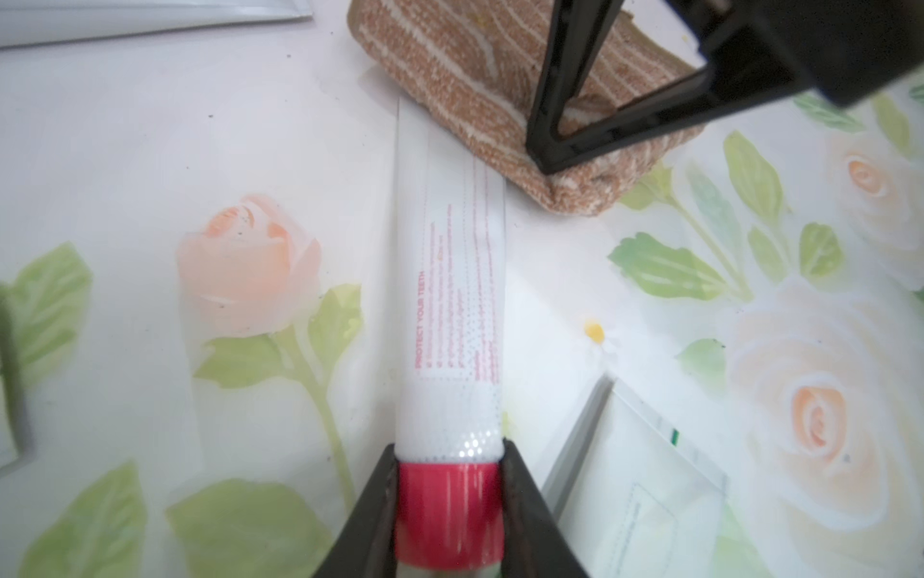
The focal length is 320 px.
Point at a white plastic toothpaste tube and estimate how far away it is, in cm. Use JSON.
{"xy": [450, 189], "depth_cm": 12.3}
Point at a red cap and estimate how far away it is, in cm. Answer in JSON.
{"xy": [450, 512], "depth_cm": 7.6}
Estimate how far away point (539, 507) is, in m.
0.07
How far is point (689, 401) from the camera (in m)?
0.12
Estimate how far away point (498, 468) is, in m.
0.09
